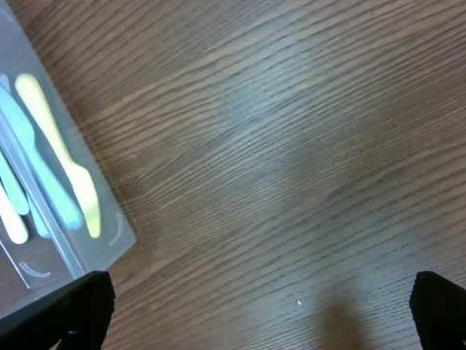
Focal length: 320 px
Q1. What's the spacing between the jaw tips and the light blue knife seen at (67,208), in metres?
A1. ~0.304 m

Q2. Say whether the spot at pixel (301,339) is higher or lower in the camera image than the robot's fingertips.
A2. lower

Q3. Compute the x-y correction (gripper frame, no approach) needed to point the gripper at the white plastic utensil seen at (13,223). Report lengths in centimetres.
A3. left by 27.0 cm, then down by 12.1 cm

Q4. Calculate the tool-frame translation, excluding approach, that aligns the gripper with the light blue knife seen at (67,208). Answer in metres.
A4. left by 0.199 m, then down by 0.097 m

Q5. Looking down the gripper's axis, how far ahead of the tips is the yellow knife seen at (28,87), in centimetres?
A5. ~23.9 cm

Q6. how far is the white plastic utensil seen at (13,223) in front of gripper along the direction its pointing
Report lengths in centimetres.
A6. ~21.6 cm

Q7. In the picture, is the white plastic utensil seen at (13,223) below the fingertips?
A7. no

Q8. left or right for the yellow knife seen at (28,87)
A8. left

